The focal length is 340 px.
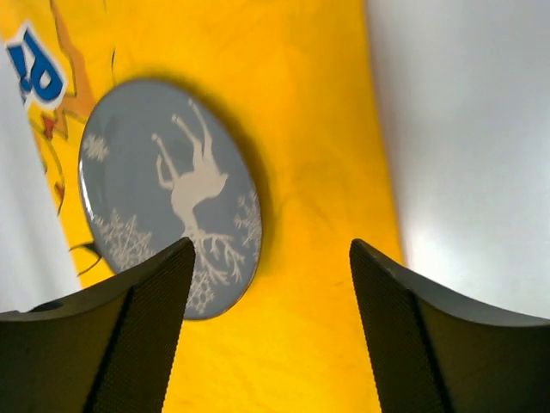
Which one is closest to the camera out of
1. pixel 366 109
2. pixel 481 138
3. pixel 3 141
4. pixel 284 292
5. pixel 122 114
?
pixel 481 138

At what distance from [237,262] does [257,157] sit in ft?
0.28

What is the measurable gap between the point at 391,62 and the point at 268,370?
0.862 ft

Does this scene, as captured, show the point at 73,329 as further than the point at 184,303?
No

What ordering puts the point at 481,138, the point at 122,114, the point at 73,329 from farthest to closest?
the point at 122,114 > the point at 481,138 > the point at 73,329

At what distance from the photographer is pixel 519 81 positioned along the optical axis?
6.52 inches

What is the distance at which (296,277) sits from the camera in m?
0.26

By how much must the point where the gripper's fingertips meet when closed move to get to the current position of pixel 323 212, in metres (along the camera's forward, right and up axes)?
(0.081, 0.035, 0.013)

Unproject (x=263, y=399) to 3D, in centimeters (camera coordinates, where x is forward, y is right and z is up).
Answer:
(31.2, -1.2, -18.0)

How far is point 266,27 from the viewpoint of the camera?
0.712ft

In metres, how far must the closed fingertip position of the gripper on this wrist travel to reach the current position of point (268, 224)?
0.11

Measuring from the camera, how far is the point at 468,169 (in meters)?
0.18

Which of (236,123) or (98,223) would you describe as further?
(98,223)

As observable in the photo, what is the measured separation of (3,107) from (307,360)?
1.493ft

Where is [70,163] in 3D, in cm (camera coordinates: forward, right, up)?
(36.5, -22.5, 4.6)

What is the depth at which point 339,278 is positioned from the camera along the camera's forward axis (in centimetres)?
24.0

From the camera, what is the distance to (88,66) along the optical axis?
0.31 m

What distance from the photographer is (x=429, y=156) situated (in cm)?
19.2

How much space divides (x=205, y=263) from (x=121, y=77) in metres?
0.18

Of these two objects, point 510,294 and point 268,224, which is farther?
point 268,224

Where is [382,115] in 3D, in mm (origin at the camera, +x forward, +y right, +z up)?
(197, 63, 53)

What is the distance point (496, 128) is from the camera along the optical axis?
17.4cm

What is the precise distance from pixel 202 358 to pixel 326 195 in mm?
224

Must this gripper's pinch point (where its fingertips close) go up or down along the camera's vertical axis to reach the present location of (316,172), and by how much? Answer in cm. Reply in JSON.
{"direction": "up", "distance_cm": 4.0}

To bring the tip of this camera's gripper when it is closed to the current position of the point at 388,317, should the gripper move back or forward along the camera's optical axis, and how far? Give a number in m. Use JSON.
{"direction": "back", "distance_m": 0.048}

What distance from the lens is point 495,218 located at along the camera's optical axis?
0.18m

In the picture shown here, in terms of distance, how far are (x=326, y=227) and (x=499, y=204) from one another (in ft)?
0.34
